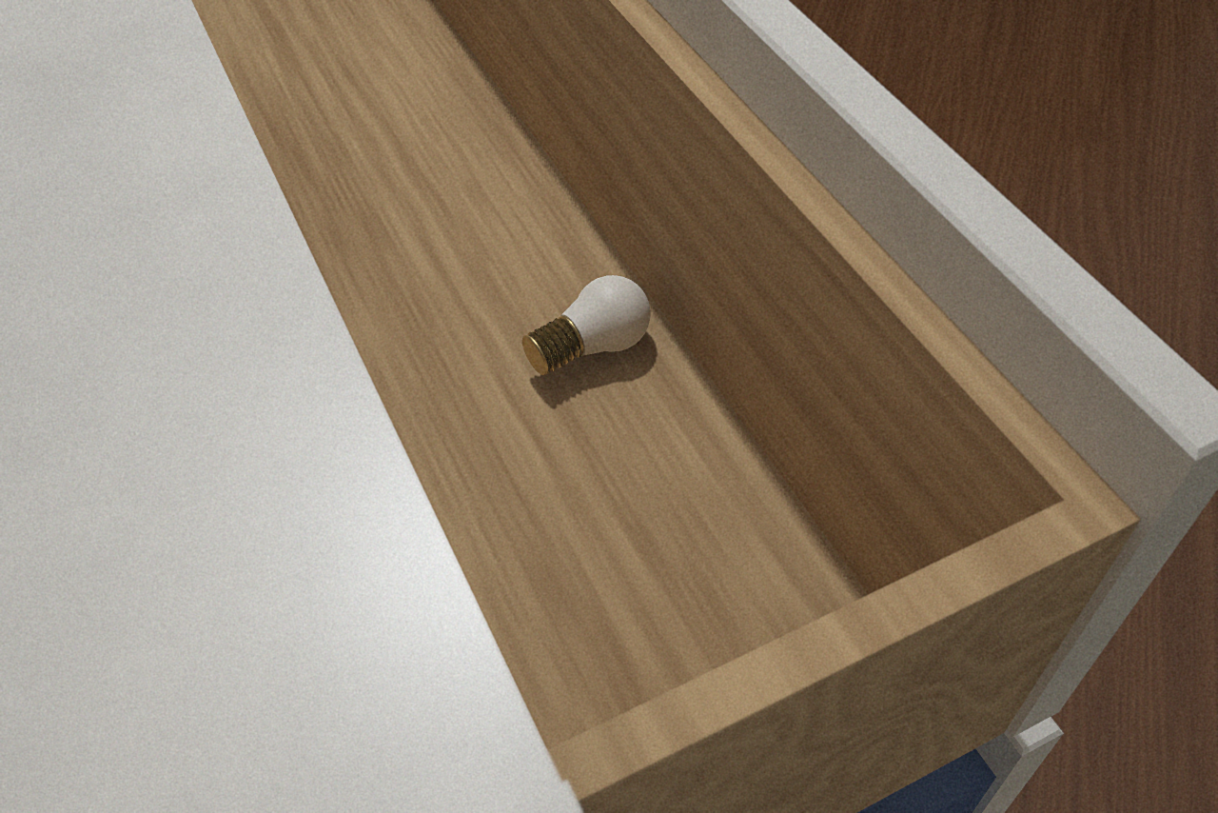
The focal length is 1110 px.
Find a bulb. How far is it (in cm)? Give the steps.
Pixel: (591, 325)
Endpoints: (522, 343), (647, 302)
Apparent size = sqrt((647 - 522)^2 + (343 - 302)^2) = 132 px
True size ≈ 3.4 cm
Distance from the camera = focal length * true size / apparent size = 1110 * 3.4 / 132 = 28.6 cm
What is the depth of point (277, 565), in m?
0.125
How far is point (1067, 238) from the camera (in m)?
1.037
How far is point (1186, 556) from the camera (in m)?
0.823
